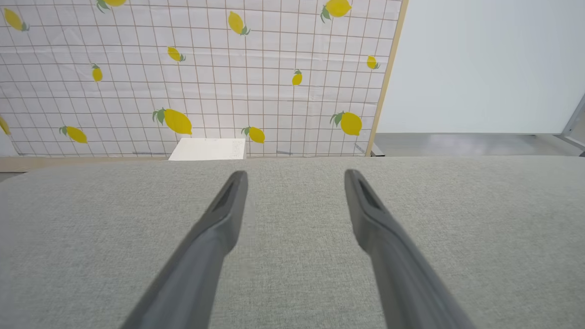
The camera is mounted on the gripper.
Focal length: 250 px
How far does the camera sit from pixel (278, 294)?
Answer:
18.1 centimetres
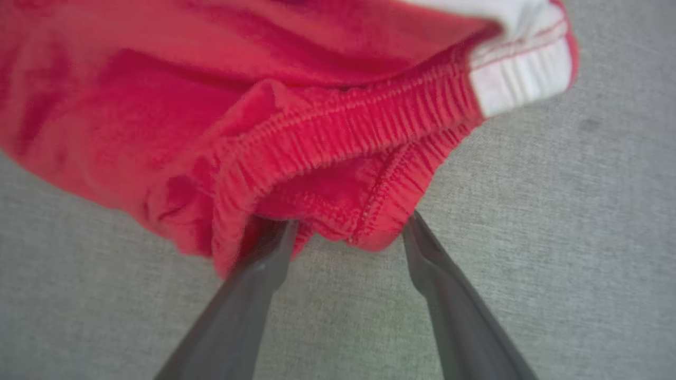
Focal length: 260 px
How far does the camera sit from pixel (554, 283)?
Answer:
10.7 centimetres
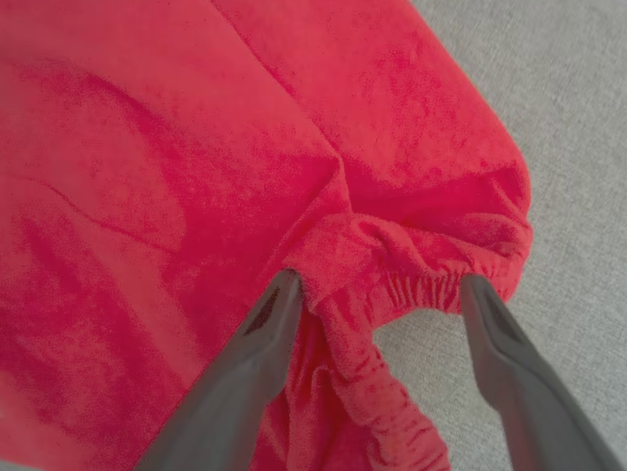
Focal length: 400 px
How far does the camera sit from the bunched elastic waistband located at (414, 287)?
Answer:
12.1 centimetres
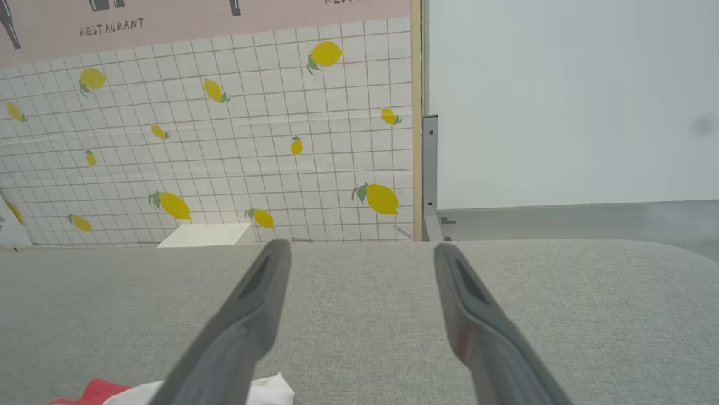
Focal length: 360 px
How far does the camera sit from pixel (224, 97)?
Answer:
86.6 centimetres
